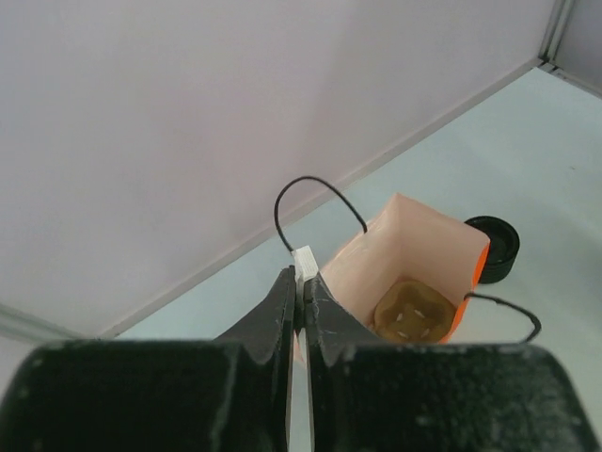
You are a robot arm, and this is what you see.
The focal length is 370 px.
Query: What's the length of the vector from the white straw at 306,262 to the bag at 414,254 in centimeters?
Result: 40.1 cm
Query: What's the z-distance of the bag at 414,254 from the camera in centimeters?
Result: 50.8 cm
Query: How far is point 212,59 from where the picture was taken in centimeters?
Result: 48.2 cm
Query: Judging from the image, how far is point 199,315 from point 17,201 in centimeters?
Result: 34.2 cm
Query: Camera distance of the white straw at 306,262 in centimeters?
Result: 13.6 cm
Query: ok so point 551,82 and point 505,193, which one is further away from the camera in this shot
Result: point 551,82
Query: Give me the depth of point 49,186. Measure in centimeters.
Result: 48.8 cm
